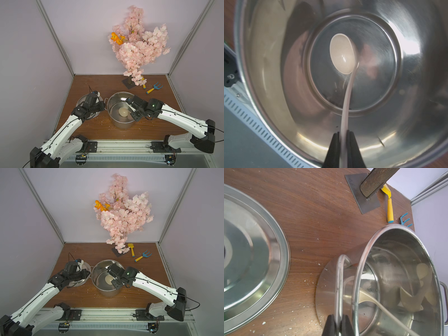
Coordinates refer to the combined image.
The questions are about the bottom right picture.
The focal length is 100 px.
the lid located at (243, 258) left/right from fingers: 18.2 cm left
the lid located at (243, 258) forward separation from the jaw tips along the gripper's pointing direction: 10.7 cm
